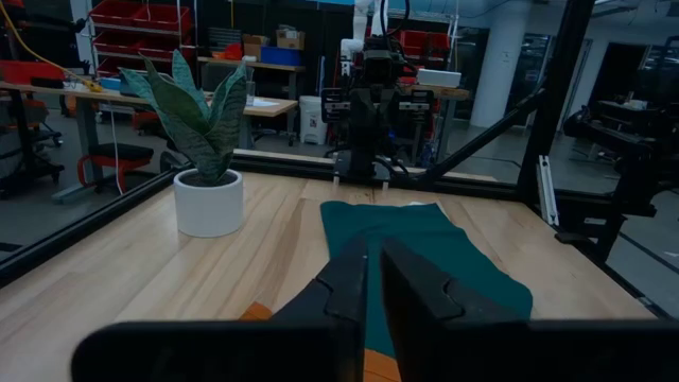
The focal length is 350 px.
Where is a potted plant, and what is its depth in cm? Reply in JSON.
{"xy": [202, 126], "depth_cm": 42.7}
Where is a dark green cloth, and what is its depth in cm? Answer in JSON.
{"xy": [418, 224], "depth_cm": 57.9}
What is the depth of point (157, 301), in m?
0.35
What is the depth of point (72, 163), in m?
3.04
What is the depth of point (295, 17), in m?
4.46
